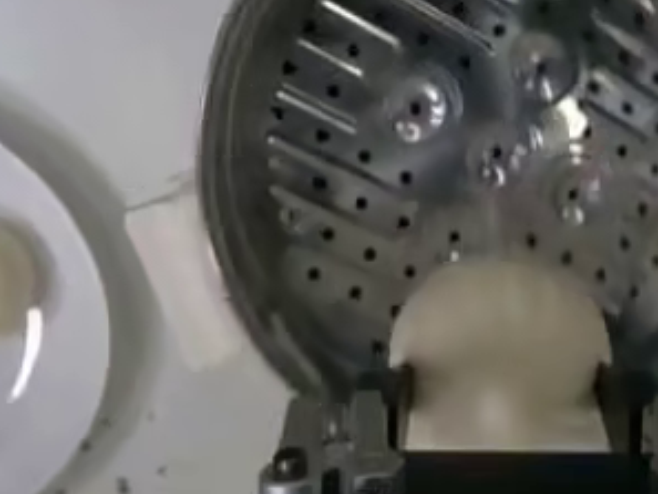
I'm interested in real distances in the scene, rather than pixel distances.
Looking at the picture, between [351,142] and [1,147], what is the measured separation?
9.57 inches

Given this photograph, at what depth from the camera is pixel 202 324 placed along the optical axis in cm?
34.6

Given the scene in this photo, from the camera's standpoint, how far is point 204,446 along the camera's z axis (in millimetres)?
575

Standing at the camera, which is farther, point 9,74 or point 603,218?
point 9,74

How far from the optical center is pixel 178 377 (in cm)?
56.1

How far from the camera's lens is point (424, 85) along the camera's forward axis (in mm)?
371

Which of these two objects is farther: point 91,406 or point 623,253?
point 91,406

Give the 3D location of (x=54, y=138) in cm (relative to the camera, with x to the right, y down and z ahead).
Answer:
(-17.6, -7.2, 51.6)

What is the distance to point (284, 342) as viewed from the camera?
0.340 m

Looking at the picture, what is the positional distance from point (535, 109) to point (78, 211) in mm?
318

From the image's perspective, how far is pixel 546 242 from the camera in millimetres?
391

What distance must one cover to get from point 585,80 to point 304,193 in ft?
0.534

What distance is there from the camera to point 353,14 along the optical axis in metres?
0.364

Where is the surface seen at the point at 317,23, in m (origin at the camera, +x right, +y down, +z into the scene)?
(-0.004, -0.111, 0.364)

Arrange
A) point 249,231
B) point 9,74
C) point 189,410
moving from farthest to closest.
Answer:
point 189,410, point 9,74, point 249,231

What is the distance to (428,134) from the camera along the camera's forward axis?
377 mm

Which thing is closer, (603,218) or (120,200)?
(603,218)

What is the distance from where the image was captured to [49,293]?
52.5 centimetres

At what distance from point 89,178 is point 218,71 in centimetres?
25.1

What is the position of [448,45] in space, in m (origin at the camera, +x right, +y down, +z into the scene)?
(0.062, -0.105, 0.368)

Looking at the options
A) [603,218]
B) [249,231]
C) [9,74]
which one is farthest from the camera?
[9,74]

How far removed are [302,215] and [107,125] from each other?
198 millimetres

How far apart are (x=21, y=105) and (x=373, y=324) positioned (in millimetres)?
281
